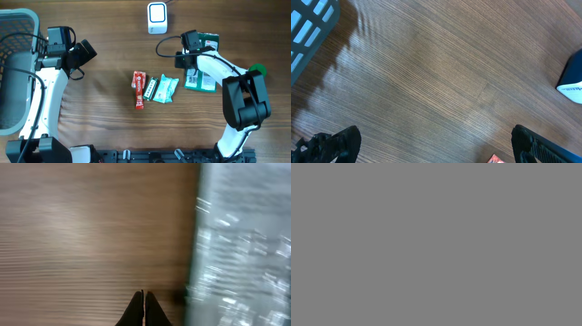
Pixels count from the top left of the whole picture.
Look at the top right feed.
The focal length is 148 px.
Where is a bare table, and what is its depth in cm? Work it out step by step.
Pixel: (427, 68)
Edges: (296, 81), (556, 81)
Size in the image = 556 − 296 = 260 px
Actual size ≈ 50.1 cm
Depth = focal length × actual size ÷ size in the image = 148 × 50.1 ÷ 260 = 28.5 cm
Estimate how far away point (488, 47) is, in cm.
29.7
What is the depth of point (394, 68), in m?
0.249
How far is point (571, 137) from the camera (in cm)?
35.2
